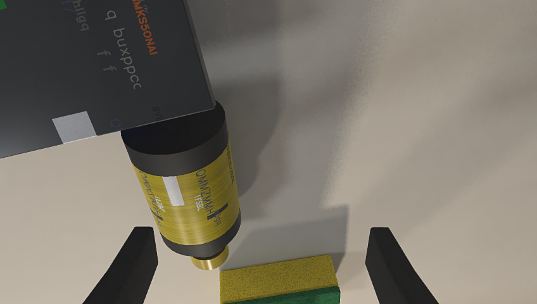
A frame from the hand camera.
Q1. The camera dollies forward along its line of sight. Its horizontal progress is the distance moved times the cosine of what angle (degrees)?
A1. 49

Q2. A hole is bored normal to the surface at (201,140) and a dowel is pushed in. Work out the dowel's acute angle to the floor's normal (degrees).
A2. 89

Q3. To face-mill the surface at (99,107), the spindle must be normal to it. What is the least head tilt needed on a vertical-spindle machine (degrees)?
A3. 20

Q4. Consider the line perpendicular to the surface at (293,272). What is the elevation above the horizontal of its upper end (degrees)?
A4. 0

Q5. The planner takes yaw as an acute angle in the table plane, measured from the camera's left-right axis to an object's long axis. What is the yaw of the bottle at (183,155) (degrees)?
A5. 87

